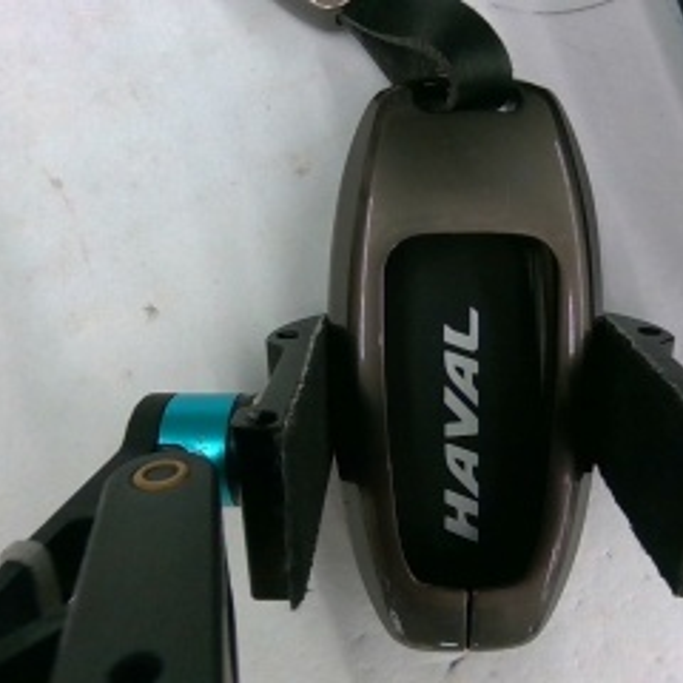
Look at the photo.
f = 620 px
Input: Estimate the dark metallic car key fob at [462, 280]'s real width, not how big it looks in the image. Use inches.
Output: 1.2 in
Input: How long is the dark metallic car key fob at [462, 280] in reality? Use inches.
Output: 3.2 in
